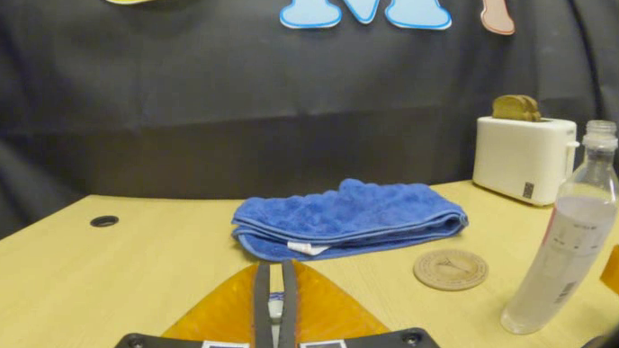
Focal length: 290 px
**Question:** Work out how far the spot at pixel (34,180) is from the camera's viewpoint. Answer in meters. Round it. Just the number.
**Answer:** 0.50

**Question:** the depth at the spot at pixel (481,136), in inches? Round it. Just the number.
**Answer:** 21

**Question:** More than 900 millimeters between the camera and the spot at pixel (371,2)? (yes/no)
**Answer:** no

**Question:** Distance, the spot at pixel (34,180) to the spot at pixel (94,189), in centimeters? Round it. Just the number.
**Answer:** 20

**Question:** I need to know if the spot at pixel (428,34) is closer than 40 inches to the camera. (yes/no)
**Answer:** yes

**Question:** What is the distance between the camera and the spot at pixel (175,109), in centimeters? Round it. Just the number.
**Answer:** 52

